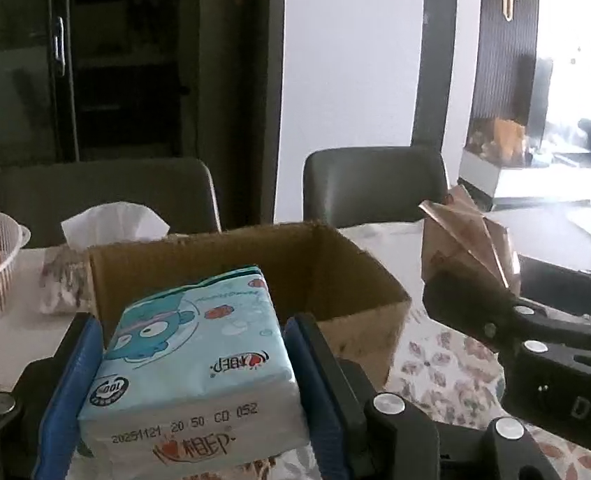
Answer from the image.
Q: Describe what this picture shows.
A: A black robot gripper holds a blue and white printed package in front of an open cardboard box on a table, with dark chairs behind it.
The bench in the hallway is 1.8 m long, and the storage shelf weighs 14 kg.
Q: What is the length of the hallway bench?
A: 1.8 m
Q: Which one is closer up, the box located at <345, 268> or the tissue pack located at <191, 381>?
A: The tissue pack
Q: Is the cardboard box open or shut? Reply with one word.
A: Open
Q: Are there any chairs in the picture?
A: Yes, there are dark chairs behind the table.
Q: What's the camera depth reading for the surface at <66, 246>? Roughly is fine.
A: 509 mm
